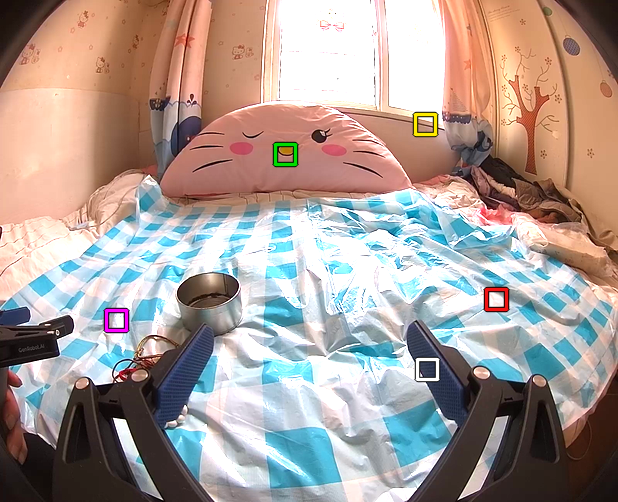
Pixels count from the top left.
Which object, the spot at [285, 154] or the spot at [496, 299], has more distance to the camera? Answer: It would be the spot at [285, 154].
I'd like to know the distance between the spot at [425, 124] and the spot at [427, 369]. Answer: About 1473 millimetres.
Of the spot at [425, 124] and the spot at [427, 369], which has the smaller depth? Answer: That would be the spot at [427, 369].
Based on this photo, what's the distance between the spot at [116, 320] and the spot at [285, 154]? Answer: Estimated: 856 millimetres.
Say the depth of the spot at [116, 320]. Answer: Depth: 258 millimetres.
